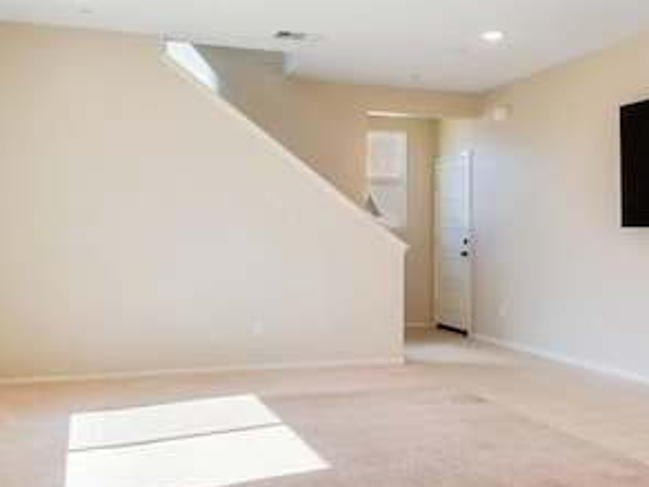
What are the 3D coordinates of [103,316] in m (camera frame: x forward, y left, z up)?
(5.50, 1.65, -0.55)

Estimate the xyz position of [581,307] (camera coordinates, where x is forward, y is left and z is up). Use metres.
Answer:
(6.01, -2.18, -0.54)

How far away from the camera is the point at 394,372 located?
5.75m

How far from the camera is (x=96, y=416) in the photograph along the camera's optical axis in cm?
434

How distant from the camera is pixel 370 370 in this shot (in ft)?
19.2

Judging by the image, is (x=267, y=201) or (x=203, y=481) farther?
(x=267, y=201)

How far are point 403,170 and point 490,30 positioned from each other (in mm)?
3424

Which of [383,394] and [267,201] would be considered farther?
[267,201]

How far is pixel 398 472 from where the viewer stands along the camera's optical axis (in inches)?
129

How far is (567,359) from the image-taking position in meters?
6.17

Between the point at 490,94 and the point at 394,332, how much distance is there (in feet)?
9.21

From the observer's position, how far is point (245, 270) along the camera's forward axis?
5822mm

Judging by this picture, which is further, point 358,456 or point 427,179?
point 427,179

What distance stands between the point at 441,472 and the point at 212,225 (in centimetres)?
306

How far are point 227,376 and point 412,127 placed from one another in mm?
4303

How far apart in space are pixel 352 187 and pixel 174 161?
2437 mm

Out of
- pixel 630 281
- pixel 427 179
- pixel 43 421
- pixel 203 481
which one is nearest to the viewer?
pixel 203 481

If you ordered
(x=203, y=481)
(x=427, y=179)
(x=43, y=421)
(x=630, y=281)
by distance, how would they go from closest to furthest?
1. (x=203, y=481)
2. (x=43, y=421)
3. (x=630, y=281)
4. (x=427, y=179)

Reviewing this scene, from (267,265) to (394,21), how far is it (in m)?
2.15

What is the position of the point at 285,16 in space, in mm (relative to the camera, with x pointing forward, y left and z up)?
(5080, 267, 1598)

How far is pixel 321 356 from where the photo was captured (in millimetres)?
6059

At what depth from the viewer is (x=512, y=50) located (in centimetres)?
585

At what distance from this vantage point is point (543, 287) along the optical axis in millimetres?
6518
